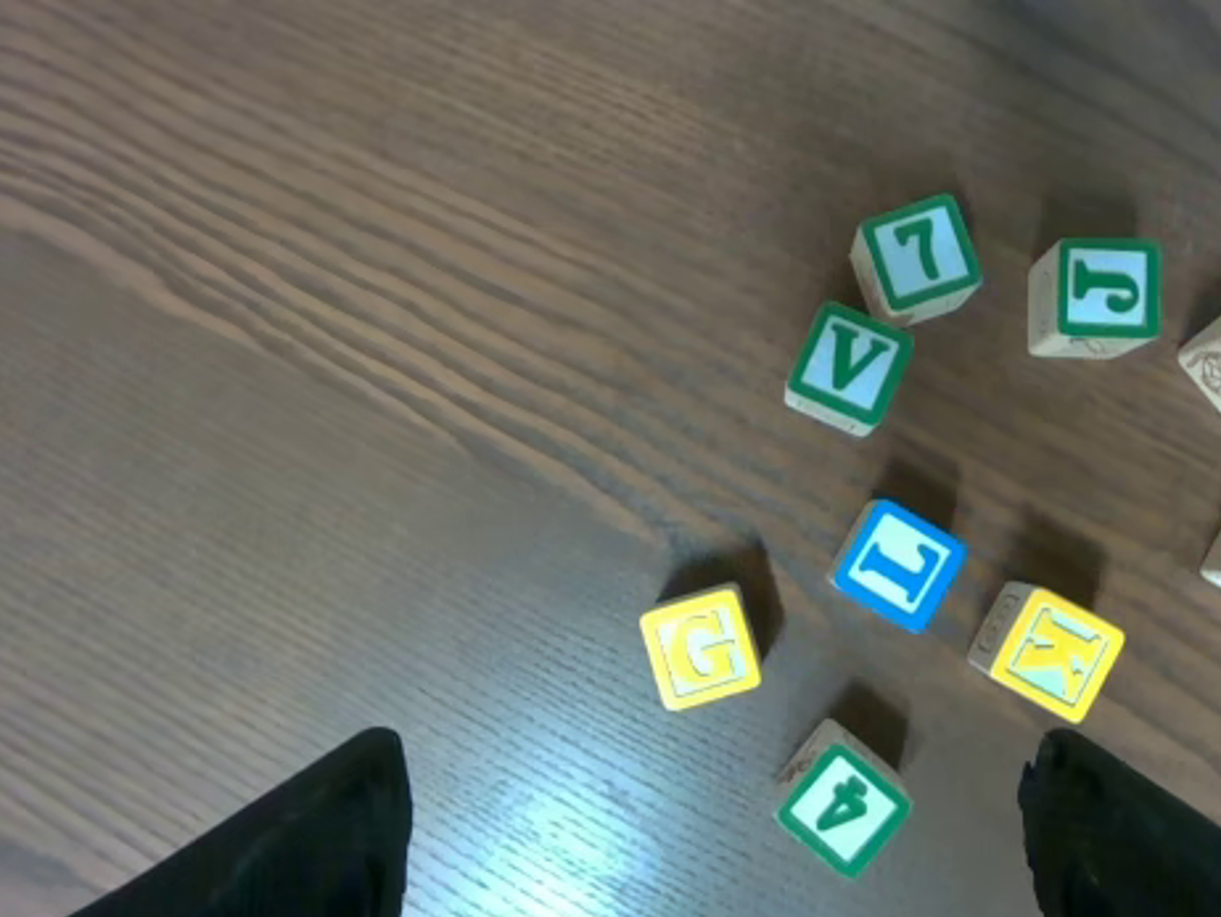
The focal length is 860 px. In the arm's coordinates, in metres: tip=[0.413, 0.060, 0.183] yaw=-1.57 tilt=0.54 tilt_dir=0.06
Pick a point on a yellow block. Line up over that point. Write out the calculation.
Yellow block: pixel (699, 643)
Spot straight below the gripper: (724, 636)
Gap right in the picture: about -0.007 m
Gap up in the picture: about -0.002 m
Picture right, in the arm's axes = (cos(yaw), sin(yaw)) = (cos(-1.57), sin(-1.57)) = (0.001, -1.000)
Picture up, in the arm's axes = (-sin(yaw), cos(yaw)) = (1.000, 0.001)
Move = gap right * picture right + gap up * picture up = -0.007 * (0.001, -1.000) + (-0.002) * (1.000, 0.001) = (-0.002, 0.007) m
Target = tip + move = (0.413, 0.060) + (-0.002, 0.007) = (0.411, 0.067) m
Distance to move = sqrt((-0.002)^2 + 0.007^2) = 0.007 m
Lined up before the move (within 0.02 m)? 0.007 < 0.02, so yes
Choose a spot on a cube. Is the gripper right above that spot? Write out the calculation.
Cube: pixel (910, 252)
Spot straight below the gripper: (724, 636)
Gap right in the picture: about 0.055 m
Gap up in the picture: about 0.116 m
Picture right, in the arm's axes = (cos(yaw), sin(yaw)) = (cos(-1.57), sin(-1.57)) = (0.001, -1.000)
Picture up, in the arm's axes = (-sin(yaw), cos(yaw)) = (1.000, 0.001)
Move = gap right * picture right + gap up * picture up = 0.055 * (0.001, -1.000) + 0.116 * (1.000, 0.001) = (0.116, -0.055) m
Target = tip + move = (0.413, 0.060) + (0.116, -0.055) = (0.529, 0.005) m
Distance to move = sqrt(0.116^2 + (-0.055)^2) = 0.128 m
Lined up (within 0.02 m)? 0.128 >= 0.02, so no
